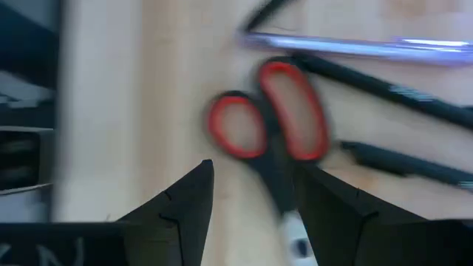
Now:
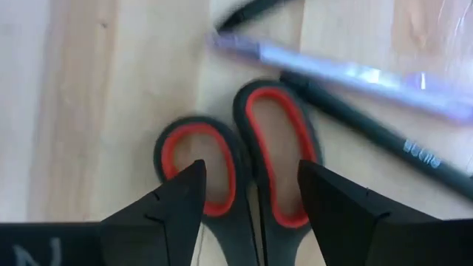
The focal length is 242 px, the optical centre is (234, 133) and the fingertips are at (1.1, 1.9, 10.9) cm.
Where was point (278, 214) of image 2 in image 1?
[298, 152]
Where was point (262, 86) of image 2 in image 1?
[273, 61]
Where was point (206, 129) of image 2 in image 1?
[239, 100]
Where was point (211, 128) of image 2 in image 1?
[242, 99]
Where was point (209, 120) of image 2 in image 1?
[240, 92]
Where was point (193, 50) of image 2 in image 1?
[227, 47]
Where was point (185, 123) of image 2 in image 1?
[226, 96]
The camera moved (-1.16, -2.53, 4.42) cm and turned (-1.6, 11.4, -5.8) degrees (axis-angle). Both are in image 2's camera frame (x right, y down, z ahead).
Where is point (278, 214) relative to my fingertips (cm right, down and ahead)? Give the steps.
In image 1: (298, 152)
Lens distortion: small
With the camera's turn undone = (298, 152) rotated by (1.6, -11.4, 5.8) degrees = (247, 148)
Shift in y = 148 − 214 = -66 px
Pixels from centre = 148 − 133 = 15 px
Depth = (focal length × move down − pixels from centre × move ahead) / shift = (242 × (-2.53) − 15 × 4.42) / (-66) = (-612.26 − 66.3) / (-66) = -678.56 / (-66) = 10.3 cm
Right of the camera = (x − centre x) × depth / focal length = (278 − 234) × 10.3 / 242 = 1.9 cm
Down from the camera = (y − centre y) × depth / focal length = (214 − 133) × 10.3 / 242 = 3.4 cm
Offset = (right, down, depth) − fingertips = (1.9, 3.4, 10.3) − (1.1, 1.9, 10.9) = (0.8, 1.5, -0.6) cm
Between the fingers? maybe
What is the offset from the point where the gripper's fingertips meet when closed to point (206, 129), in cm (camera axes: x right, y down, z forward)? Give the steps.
In image 1: (239, 100)
Lens distortion: small
With the camera's turn undone = (239, 100) rotated by (1.6, -11.4, 5.8) degrees = (194, 91)
Shift in y = 91 − 129 = -38 px
Pixels from centre = 91 − 133 = -42 px
Depth = (focal length × move down − pixels from centre × move ahead) / shift = (242 × (-2.53) − (-42) × 4.42) / (-38) = (-612.26 − (-185.64)) / (-38) = -426.62 / (-38) = 11.2 cm
Right of the camera = (x − centre x) × depth / focal length = (206 − 234) × 11.2 / 242 = -1.3 cm
Down from the camera = (y − centre y) × depth / focal length = (129 − 133) × 11.2 / 242 = -0.2 cm
Offset = (right, down, depth) − fingertips = (-1.3, -0.2, 11.2) − (1.1, 1.9, 10.9) = (-2.4, -2.1, 0.3) cm
Between the fingers? maybe
